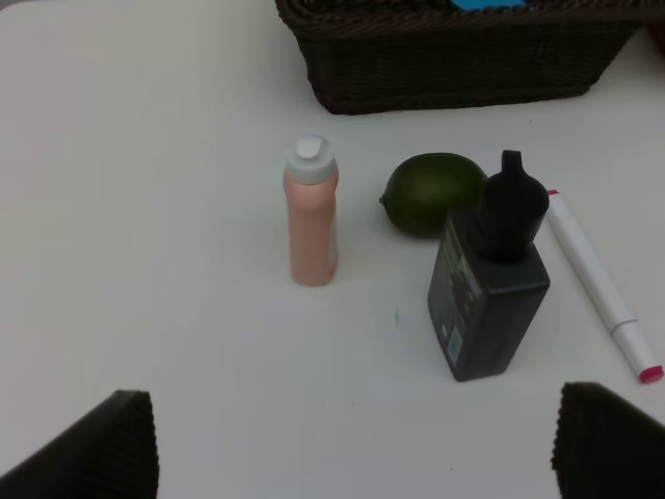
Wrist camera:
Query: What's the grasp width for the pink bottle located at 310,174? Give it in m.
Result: 0.028
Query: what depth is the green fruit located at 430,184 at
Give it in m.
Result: 0.432
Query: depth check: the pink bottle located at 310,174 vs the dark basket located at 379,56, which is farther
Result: dark basket
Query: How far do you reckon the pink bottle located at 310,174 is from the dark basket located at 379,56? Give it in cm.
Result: 17.4
